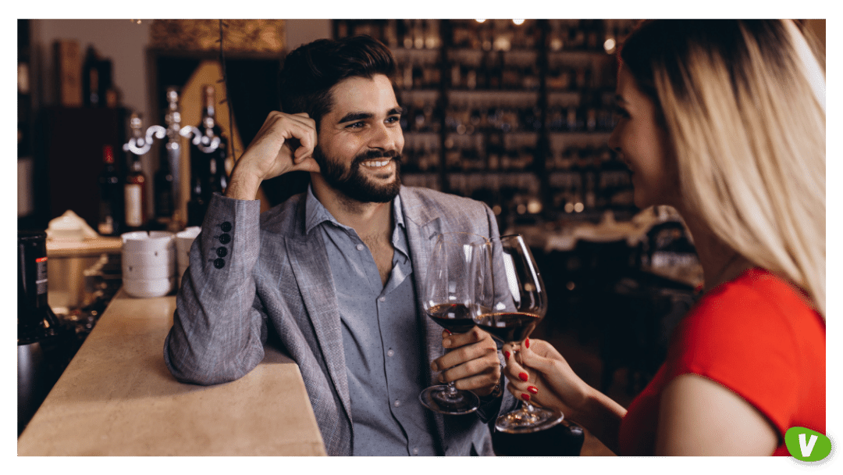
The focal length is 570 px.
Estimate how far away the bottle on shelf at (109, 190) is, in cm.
223.4
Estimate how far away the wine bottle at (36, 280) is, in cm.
128.4
